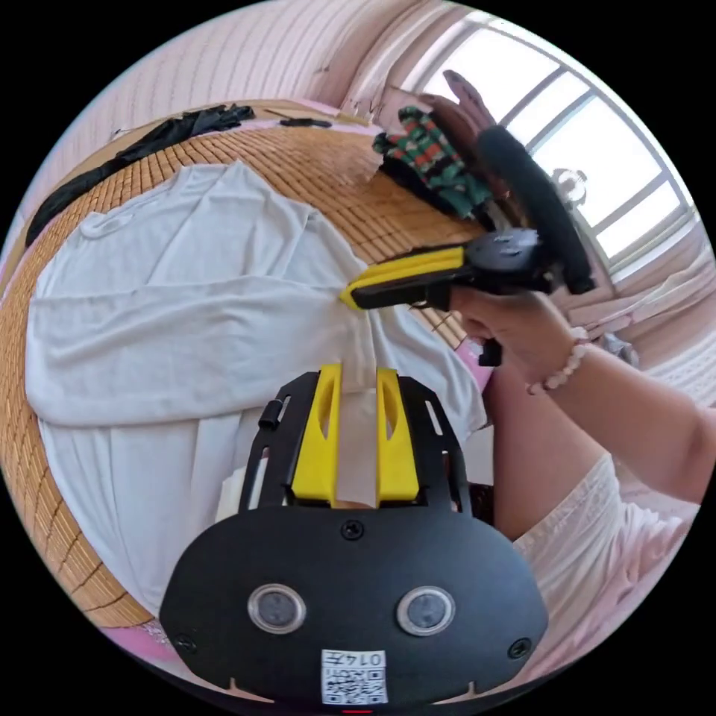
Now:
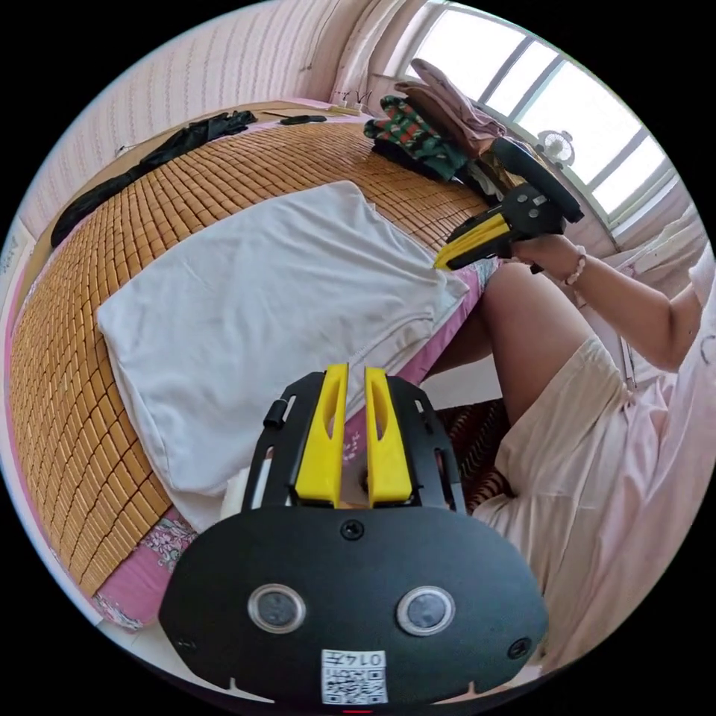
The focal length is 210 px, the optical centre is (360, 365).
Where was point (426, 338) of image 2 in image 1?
hidden
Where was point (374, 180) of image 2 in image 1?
[379, 211]
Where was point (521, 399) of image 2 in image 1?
[515, 517]
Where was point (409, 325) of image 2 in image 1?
hidden
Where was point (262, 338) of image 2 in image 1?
[206, 497]
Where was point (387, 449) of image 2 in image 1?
moved
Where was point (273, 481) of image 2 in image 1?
on the gripper
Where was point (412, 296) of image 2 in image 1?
hidden
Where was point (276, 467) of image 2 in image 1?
on the gripper
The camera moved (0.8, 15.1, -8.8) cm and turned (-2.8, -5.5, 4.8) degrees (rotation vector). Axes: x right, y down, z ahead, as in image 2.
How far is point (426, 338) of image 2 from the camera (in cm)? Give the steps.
In image 1: hidden, so can't triangulate
Depth ≈ 31.5 cm
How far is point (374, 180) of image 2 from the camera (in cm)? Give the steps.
In image 1: (379, 211)
Lens distortion: too large to triangulate
Depth ≈ 43.4 cm
